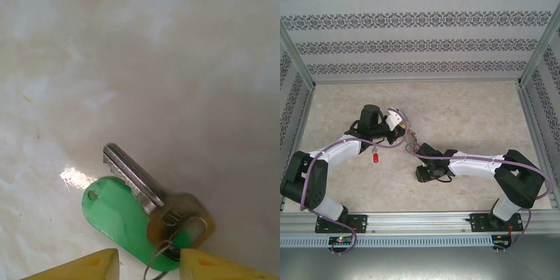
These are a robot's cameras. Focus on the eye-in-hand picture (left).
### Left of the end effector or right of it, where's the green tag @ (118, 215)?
It's left for the green tag @ (118, 215).

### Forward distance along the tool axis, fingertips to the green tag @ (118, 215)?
The green tag @ (118, 215) is 1.7 cm ahead.

